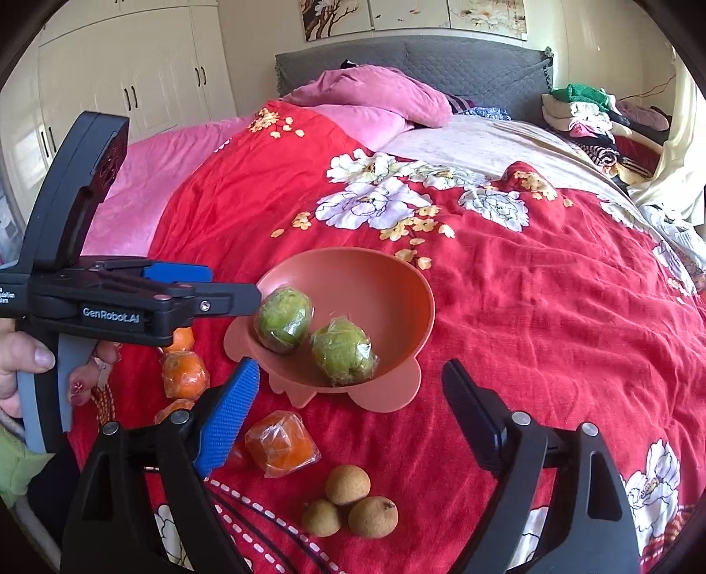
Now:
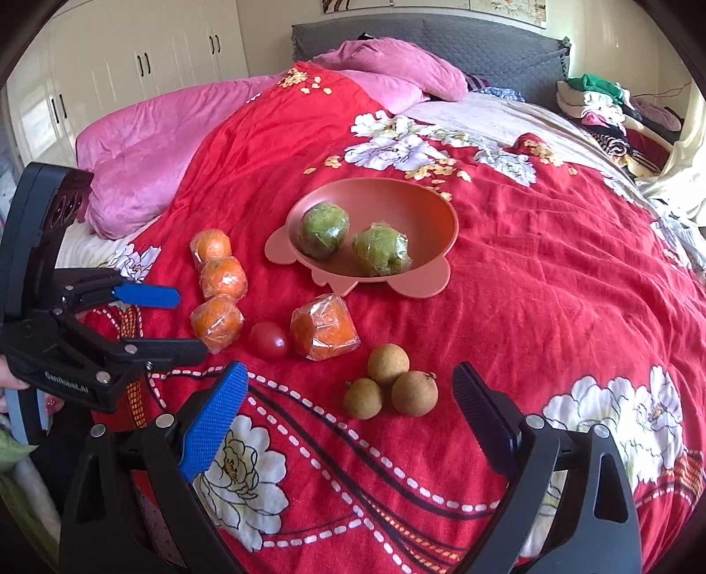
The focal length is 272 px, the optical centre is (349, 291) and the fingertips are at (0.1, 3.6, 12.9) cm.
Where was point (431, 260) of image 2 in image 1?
[398, 365]
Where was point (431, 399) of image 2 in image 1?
[388, 528]
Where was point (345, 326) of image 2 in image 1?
[300, 447]
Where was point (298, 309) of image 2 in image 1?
[251, 431]
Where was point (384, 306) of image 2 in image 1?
[347, 417]
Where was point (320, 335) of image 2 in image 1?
[273, 461]
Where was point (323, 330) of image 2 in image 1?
[275, 457]
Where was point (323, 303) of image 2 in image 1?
[275, 427]
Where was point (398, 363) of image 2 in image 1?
[357, 489]
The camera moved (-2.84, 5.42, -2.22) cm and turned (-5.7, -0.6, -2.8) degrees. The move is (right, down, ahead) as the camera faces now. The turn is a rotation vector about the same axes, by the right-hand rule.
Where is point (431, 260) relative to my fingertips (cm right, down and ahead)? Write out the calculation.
Match in image 1: (398, 365)
Lens distortion: small
Without the rotation = (398, 365) rotated by (5.7, 0.6, 2.8) degrees = (397, 339)
Disparity in y = 339 − 260 = 79 px
Pixels from centre = 339 − 291 = 48 px
Depth = (focal length × move down − pixels from centre × move ahead) ÷ disparity = (272 × 5.42 − 48 × (-2.22)) ÷ 79 = (1474.24 − (-106.56)) ÷ 79 = 1580.8 ÷ 79 = 20.0 cm
Right of the camera ≈ 6.3 cm
Down from the camera ≈ -2.3 cm
Offset = (right, down, depth) − fingertips = (6.3, -2.3, 20.0) − (0.1, 3.6, 12.9) = (6.2, -5.9, 7.1) cm
Between the fingers? no
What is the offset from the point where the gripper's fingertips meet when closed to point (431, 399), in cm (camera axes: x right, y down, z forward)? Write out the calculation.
Match in image 1: (388, 528)
Lens distortion: too large to triangulate
Depth ≈ 13.1 cm
Right of the camera ≈ 4.4 cm
Down from the camera ≈ 5.7 cm
Offset = (right, down, depth) − fingertips = (4.4, 5.7, 13.1) − (0.1, 3.6, 12.9) = (4.3, 2.1, 0.2) cm
Between the fingers? no
